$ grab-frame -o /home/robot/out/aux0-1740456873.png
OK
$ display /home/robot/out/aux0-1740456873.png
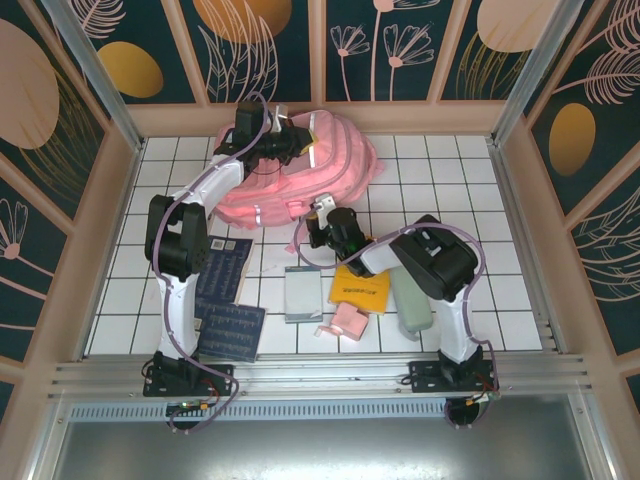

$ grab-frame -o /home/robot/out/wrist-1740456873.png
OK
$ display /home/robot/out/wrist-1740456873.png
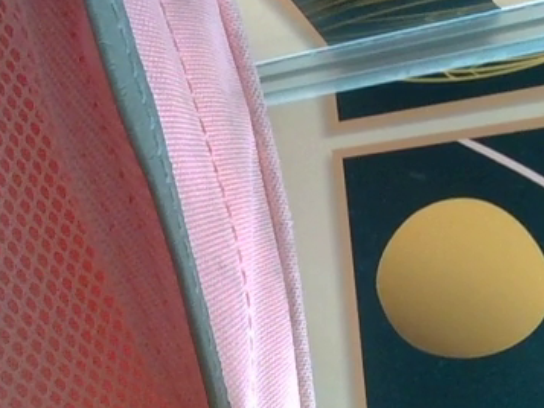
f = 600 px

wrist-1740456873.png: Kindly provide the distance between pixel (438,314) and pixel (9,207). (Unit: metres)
0.638
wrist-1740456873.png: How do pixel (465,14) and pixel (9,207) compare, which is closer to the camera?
pixel (9,207)
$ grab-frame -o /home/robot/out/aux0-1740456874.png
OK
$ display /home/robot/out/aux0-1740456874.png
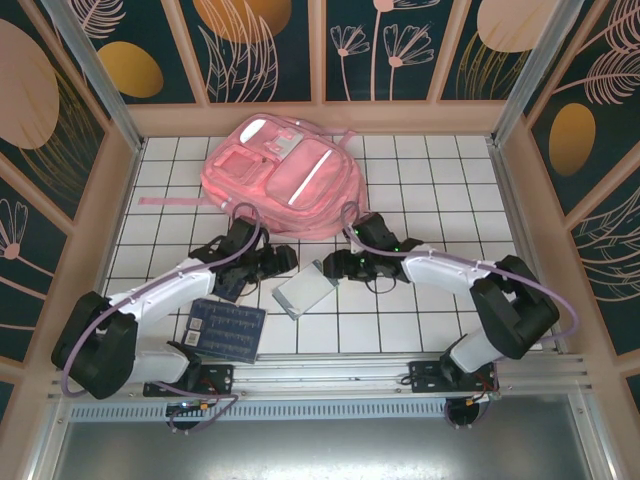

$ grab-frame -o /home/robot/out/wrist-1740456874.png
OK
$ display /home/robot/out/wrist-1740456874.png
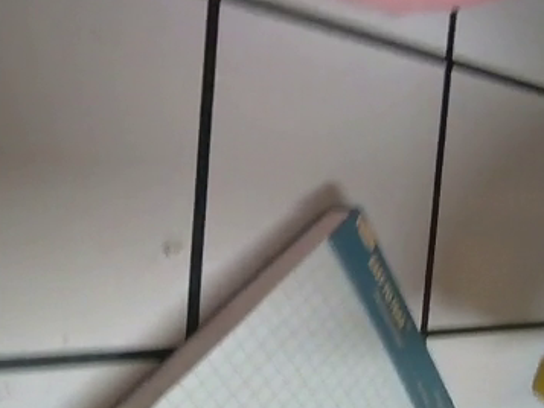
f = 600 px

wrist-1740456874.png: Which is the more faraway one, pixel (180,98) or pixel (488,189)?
pixel (488,189)
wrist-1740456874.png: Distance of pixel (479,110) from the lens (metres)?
0.241
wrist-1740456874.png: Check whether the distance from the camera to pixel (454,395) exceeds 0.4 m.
No.
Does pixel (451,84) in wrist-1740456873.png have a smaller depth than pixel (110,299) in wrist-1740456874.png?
No.
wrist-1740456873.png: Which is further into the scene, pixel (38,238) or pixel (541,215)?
pixel (541,215)
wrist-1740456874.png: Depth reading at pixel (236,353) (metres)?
0.165
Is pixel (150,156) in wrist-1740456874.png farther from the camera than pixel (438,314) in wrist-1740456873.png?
No.
